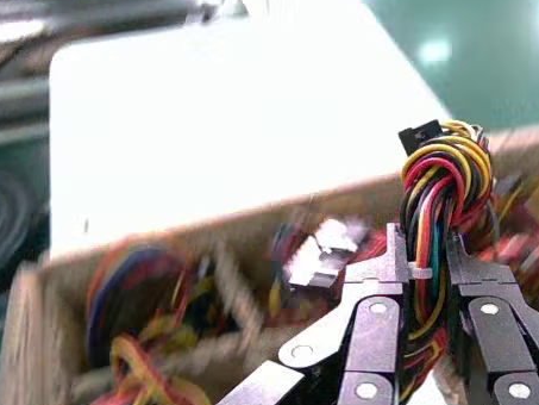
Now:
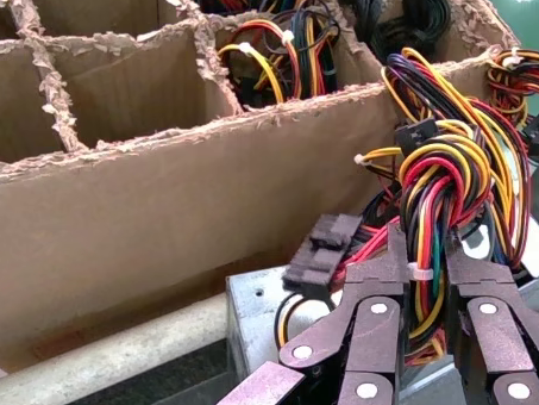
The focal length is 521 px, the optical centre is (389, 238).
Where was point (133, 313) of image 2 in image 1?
out of view
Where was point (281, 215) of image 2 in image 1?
out of view
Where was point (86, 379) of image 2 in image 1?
out of view
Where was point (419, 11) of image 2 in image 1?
out of view
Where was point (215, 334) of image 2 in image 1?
out of view
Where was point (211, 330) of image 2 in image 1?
out of view
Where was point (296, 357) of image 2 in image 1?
on the gripper
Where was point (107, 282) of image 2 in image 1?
out of view
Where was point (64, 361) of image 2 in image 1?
out of view
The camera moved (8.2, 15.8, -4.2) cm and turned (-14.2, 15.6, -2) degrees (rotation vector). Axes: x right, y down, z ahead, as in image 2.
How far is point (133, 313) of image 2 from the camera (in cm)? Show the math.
Match in image 1: out of view, so can't triangulate
Estimated depth ≈ 36.1 cm
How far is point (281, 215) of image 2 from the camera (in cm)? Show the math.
Match in image 1: out of view, so can't triangulate
Estimated depth ≈ 35.3 cm
